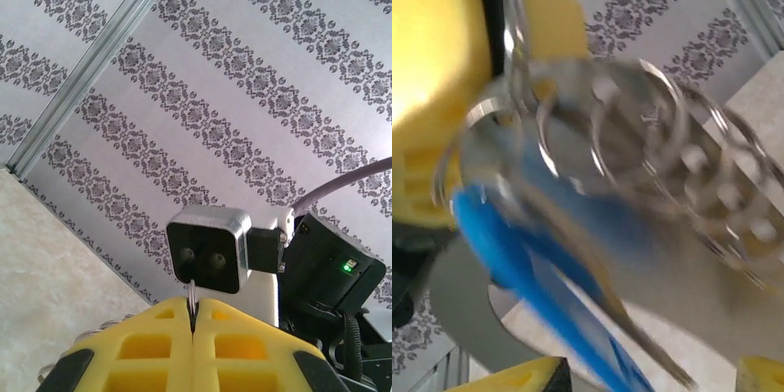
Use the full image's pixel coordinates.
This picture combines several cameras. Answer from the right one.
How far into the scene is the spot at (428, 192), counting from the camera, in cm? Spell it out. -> ten centimetres
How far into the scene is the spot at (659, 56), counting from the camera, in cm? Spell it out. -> seventy-four centimetres
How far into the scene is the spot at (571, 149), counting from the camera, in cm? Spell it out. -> seven centimetres
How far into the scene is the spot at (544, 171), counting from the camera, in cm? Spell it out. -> seven centimetres
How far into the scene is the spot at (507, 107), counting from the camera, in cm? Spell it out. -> seven centimetres
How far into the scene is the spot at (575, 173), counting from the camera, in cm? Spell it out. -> seven centimetres
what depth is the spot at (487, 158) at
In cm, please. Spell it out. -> seven centimetres
